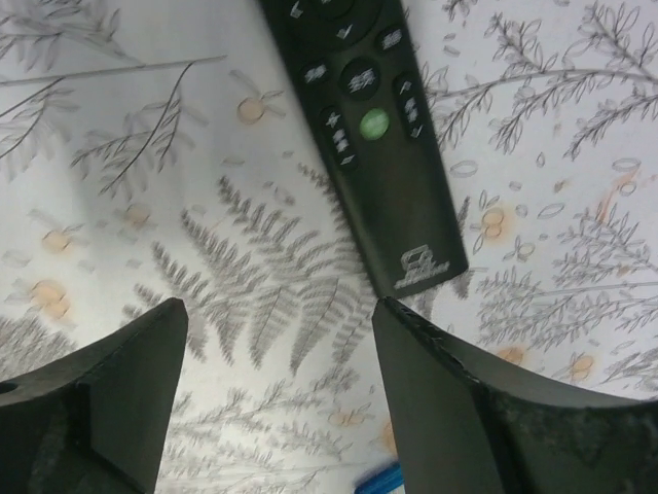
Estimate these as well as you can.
**Question:** how far is the black remote near (x=342, y=38) in front of gripper along the direction its pointing
**Answer:** 5.0 cm

**Question:** How far should the hand move laterally to line up with the black remote near (x=342, y=38)?
**Answer:** 1.9 cm right

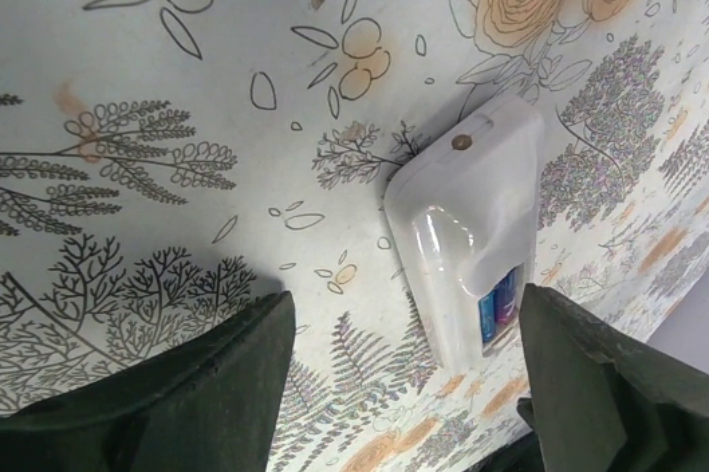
**Question:** how far is the blue battery near (x=489, y=299) in front of gripper along the direction its pointing
**Answer:** 2.1 cm

**Question:** How far should the hand move laterally to line up with the blue battery near (x=489, y=299)?
**Answer:** 2.8 cm right

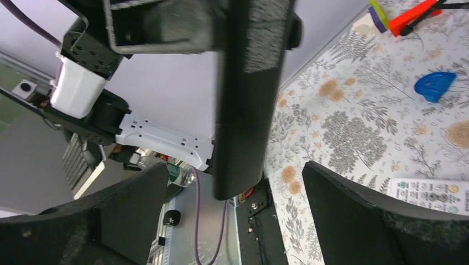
**Question:** how far is the white remote near (x=440, y=195) in front of gripper along the direction its pointing
**Answer:** 4.7 cm

**Question:** How far should the hand move laterally to line up with the white remote near (x=440, y=195)?
**Answer:** 24.9 cm right

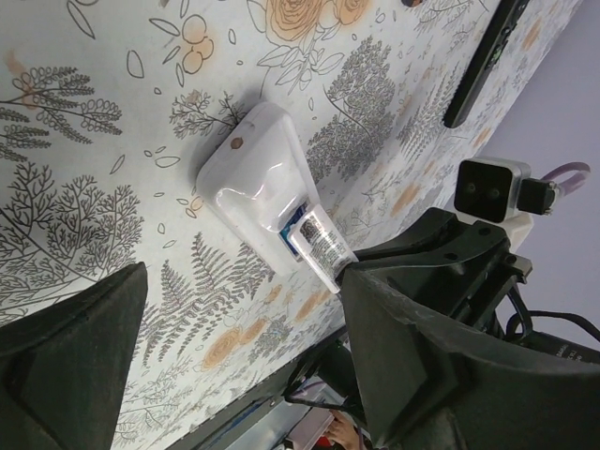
**Question:** how far is the black remote near (x=487, y=58) in front of gripper along the direction its pointing
**Answer:** 26.3 cm

**Question:** How far should the hand move laterally to line up with the black remote near (x=487, y=58)?
**Answer:** 21.0 cm right

